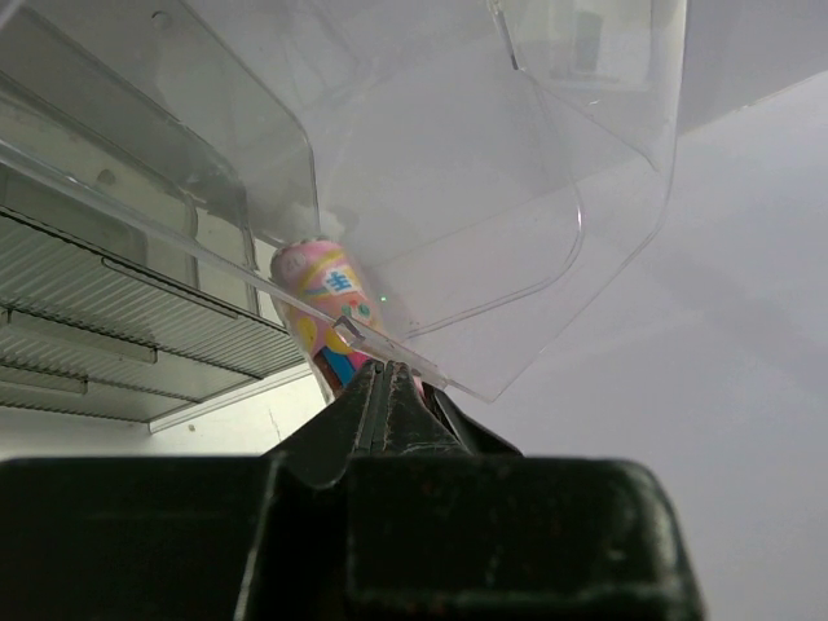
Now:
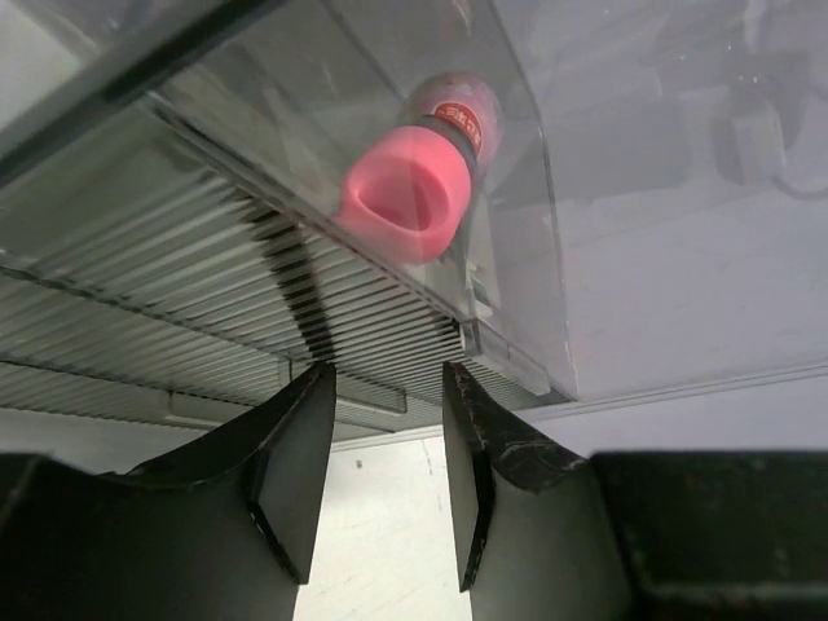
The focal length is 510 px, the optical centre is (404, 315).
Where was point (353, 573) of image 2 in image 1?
hidden
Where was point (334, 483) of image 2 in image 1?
[165, 447]
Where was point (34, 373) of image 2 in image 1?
out of view
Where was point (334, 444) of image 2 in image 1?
[165, 414]
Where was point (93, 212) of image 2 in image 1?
out of view
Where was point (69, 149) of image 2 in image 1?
out of view
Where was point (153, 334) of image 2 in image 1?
out of view
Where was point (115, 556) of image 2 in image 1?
on the gripper
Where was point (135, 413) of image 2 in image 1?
out of view
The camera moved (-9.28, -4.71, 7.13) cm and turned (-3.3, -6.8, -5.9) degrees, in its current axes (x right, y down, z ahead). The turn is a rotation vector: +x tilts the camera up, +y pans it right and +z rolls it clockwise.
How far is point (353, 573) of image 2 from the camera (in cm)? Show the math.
Same point in image 1: hidden, so can't triangulate
Depth ≈ 31.2 cm
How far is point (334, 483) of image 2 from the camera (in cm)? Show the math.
Same point in image 1: (165, 447)
Lens distortion: small
With the camera's turn undone = (165, 447) rotated by (3.3, 6.8, 5.9) degrees = (228, 390)
Disparity in x = 228 − 334 = -106 px
Pixels from centre = 228 − 404 = -176 px
Depth = (focal length × move right − pixels from centre × move ahead) / disparity = (510 × (-9.28) − (-176) × 7.13) / (-106) = (-4732.8 − (-1254.88)) / (-106) = -3477.92 / (-106) = 32.8 cm
